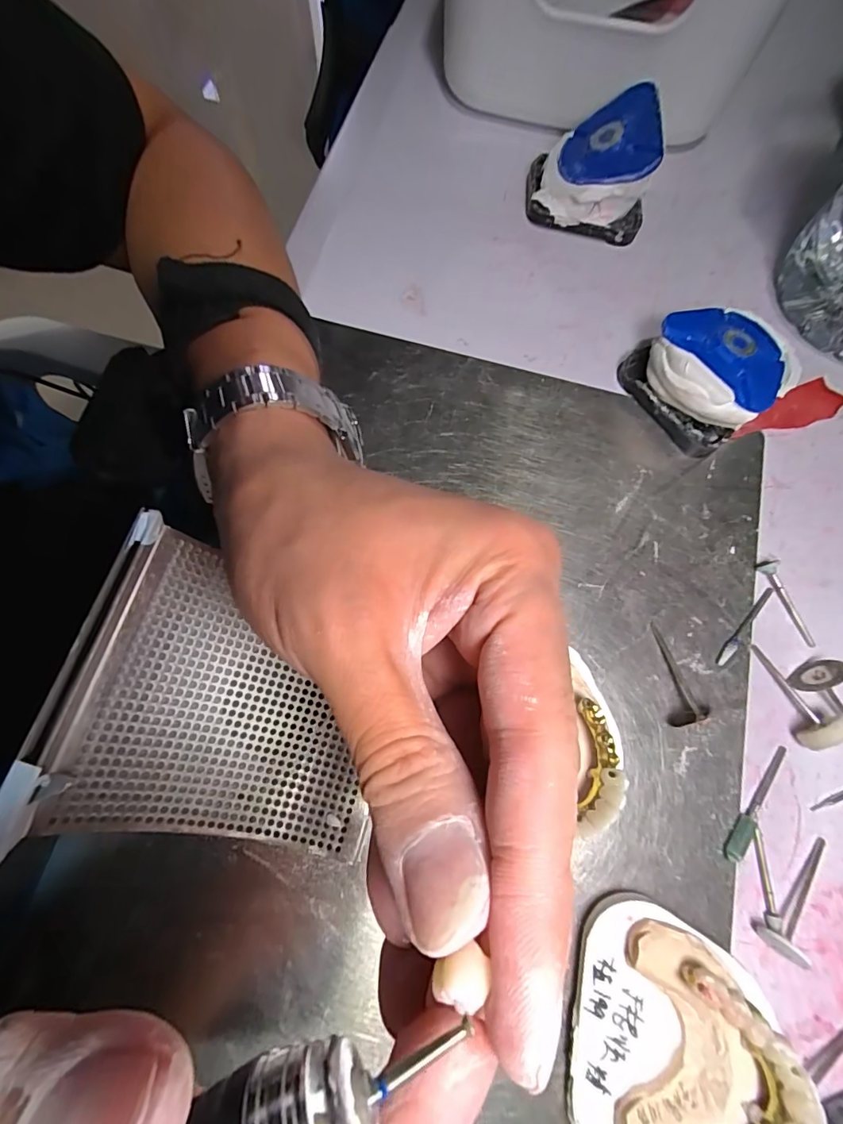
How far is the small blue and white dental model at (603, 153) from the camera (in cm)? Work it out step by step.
Edges: (626, 88), (625, 245)
True span: about 9.2 cm
Span in the image = sqrt((626 - 625)^2 + (245 - 88)^2) = 157 px
Focal length: about 450 px
Distance from the camera = focal length * true span / span in the image = 450 * 9.2 / 157 = 26.4 cm
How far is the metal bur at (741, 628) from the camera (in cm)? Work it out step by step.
Edges: (771, 590), (716, 665)
True span: about 4.4 cm
Span in the image = sqrt((771 - 716)^2 + (665 - 590)^2) = 93 px
Distance from the camera = focal length * true span / span in the image = 450 * 4.4 / 93 = 21.3 cm
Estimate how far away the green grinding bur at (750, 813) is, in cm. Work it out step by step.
Edges: (785, 747), (729, 860)
True span: about 5.3 cm
Span in the image = sqrt((785 - 729)^2 + (860 - 747)^2) = 126 px
Distance from the camera = focal length * true span / span in the image = 450 * 5.3 / 126 = 18.9 cm
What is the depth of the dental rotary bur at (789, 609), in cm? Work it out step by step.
Edges: (758, 562), (815, 645)
True span: about 4.8 cm
Span in the image = sqrt((815 - 758)^2 + (645 - 562)^2) = 101 px
Distance from the camera = focal length * true span / span in the image = 450 * 4.8 / 101 = 21.4 cm
